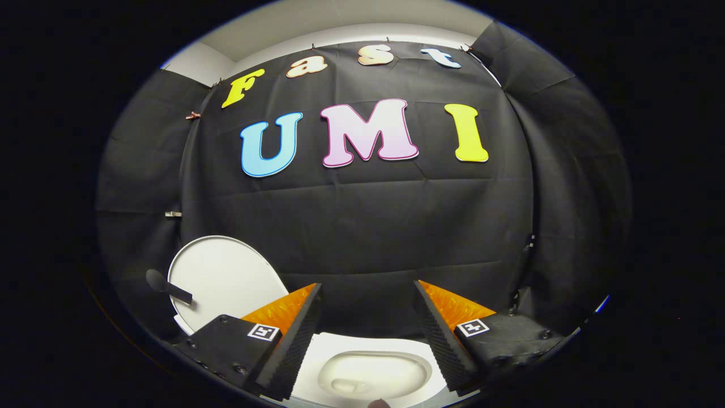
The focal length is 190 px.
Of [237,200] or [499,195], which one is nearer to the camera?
[499,195]

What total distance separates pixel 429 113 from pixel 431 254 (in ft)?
2.16

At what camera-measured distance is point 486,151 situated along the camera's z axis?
0.63 meters

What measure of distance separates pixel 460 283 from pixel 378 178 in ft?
1.96

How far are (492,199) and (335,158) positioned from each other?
2.162 feet

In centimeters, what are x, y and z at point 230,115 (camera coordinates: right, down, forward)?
(-77.6, -62.5, 69.8)

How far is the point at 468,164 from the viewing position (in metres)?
0.64

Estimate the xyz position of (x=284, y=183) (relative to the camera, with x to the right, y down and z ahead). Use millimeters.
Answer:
(-330, -127, 686)

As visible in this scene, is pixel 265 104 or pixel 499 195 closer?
pixel 499 195

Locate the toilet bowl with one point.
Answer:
[371,374]

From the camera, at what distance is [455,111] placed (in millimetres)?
628

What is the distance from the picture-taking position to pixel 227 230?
701mm

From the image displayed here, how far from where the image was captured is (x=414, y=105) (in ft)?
2.12

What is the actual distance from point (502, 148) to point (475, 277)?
0.66 metres

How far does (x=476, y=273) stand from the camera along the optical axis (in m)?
0.65

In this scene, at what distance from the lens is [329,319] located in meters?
0.69

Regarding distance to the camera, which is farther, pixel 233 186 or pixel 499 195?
pixel 233 186

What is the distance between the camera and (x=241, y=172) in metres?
0.69
